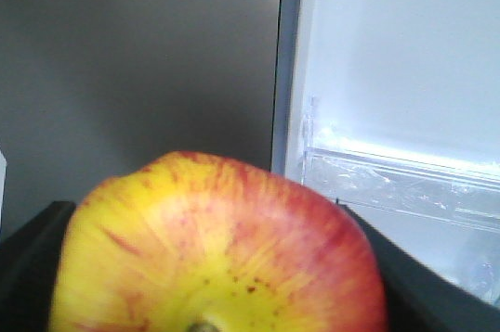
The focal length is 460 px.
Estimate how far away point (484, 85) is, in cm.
46.0
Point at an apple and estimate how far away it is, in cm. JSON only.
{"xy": [199, 255], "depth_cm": 8.2}
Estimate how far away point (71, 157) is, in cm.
148.4
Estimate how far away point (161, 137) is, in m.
1.517
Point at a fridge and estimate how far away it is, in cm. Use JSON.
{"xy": [387, 125], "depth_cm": 52.3}
